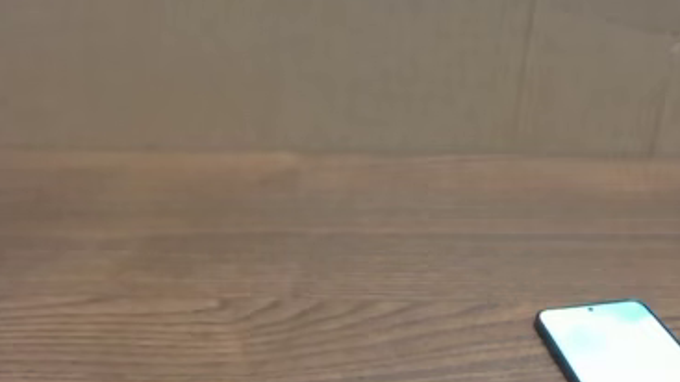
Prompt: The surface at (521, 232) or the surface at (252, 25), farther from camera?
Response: Depth comparison of the surface at (521, 232) and the surface at (252, 25): the farther is the surface at (252, 25).

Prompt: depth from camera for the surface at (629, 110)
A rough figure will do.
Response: The camera's distance to the surface at (629, 110) comes out to 59 centimetres.

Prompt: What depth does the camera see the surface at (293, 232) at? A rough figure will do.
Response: The camera's distance to the surface at (293, 232) comes out to 47 centimetres.

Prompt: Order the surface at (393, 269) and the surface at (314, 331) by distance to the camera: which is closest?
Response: In the comparison between the surface at (393, 269) and the surface at (314, 331), the closer to the camera is the surface at (314, 331).

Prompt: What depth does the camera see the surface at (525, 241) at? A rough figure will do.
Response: The z-distance from the camera to the surface at (525, 241) is 46 centimetres.

